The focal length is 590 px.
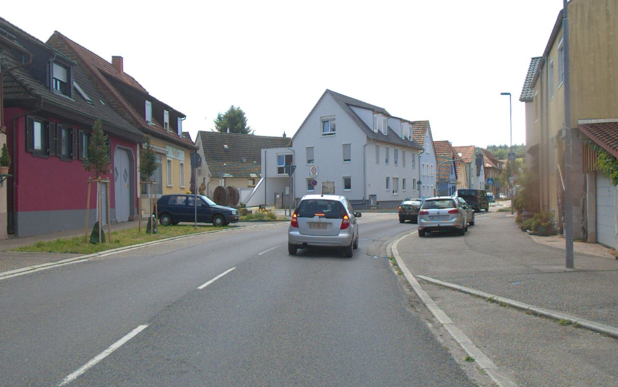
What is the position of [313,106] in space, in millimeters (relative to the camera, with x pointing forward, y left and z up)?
(59653, -494, 8318)

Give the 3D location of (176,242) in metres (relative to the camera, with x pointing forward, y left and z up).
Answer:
(18.77, 4.24, -1.48)

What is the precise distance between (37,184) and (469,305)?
17.1 meters

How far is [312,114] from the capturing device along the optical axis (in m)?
60.0

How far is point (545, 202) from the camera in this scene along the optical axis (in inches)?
1042

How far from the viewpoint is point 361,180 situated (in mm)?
56641

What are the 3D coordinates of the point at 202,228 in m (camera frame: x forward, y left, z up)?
(24.15, 4.38, -1.38)

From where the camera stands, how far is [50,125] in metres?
21.8

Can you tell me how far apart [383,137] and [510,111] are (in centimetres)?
1889

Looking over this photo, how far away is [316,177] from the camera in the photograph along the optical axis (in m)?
59.7

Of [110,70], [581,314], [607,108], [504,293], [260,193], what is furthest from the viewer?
[260,193]

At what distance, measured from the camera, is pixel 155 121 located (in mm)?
37766

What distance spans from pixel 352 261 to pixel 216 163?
6443cm

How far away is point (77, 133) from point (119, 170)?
5.97 metres

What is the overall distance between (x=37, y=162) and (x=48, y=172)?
2.89ft

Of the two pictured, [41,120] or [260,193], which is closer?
[41,120]

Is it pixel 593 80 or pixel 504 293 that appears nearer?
pixel 504 293

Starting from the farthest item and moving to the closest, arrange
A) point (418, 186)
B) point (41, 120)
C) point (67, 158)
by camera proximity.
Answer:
point (418, 186), point (67, 158), point (41, 120)

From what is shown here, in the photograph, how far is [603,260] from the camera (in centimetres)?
1216

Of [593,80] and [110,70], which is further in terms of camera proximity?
[110,70]

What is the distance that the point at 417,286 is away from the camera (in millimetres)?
10561

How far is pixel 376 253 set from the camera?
666 inches

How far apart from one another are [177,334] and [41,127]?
57.4 ft
